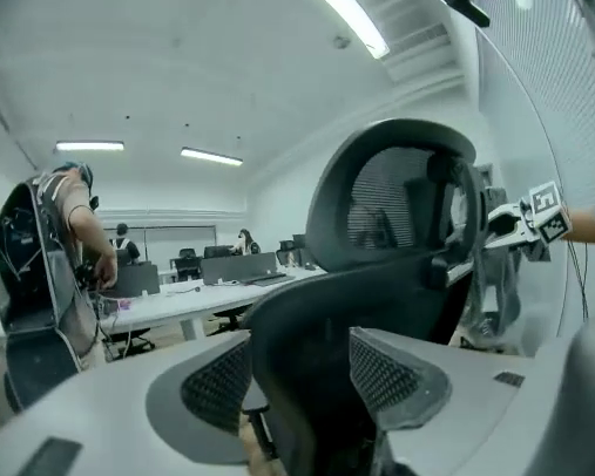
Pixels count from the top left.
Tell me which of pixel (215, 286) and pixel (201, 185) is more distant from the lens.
pixel (201, 185)
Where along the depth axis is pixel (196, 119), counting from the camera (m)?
About 2.64m.
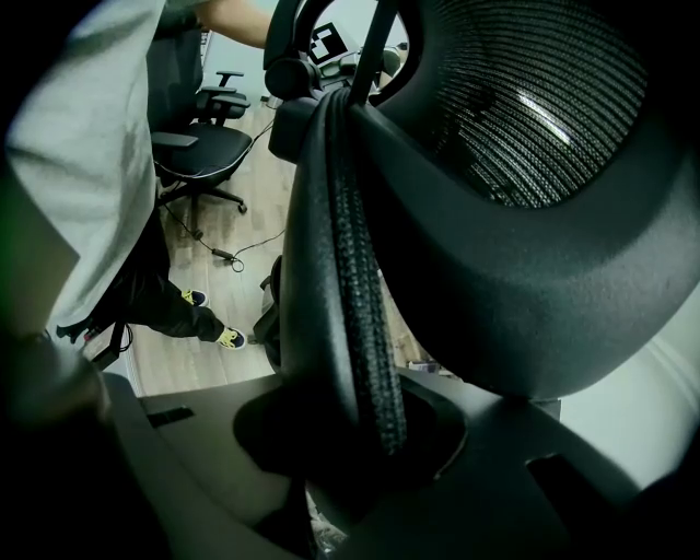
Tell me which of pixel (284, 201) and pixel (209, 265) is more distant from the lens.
pixel (284, 201)
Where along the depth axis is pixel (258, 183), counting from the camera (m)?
About 1.20m.
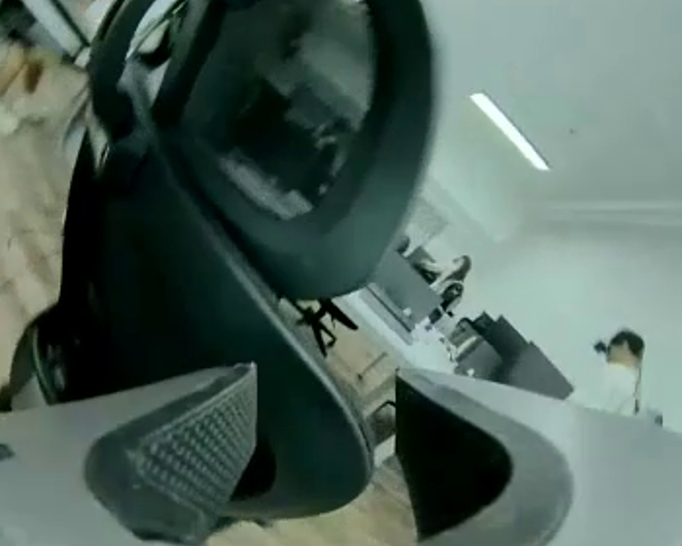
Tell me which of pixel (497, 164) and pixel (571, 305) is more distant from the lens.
pixel (497, 164)
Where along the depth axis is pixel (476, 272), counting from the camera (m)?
About 4.82m.
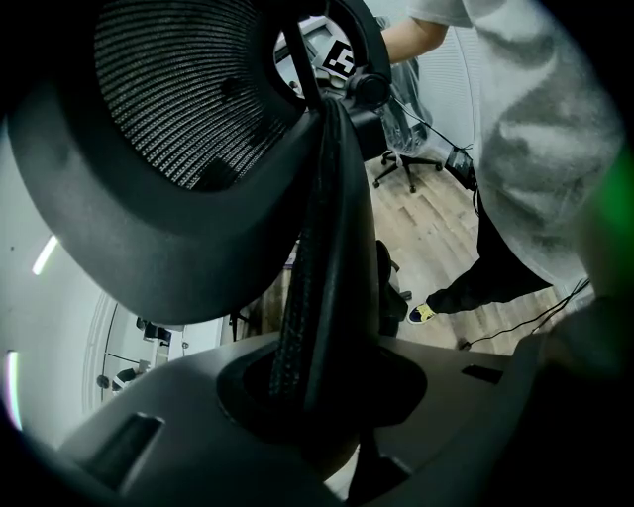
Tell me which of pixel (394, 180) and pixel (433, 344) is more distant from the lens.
pixel (394, 180)
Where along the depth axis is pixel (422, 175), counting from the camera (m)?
About 1.15m.
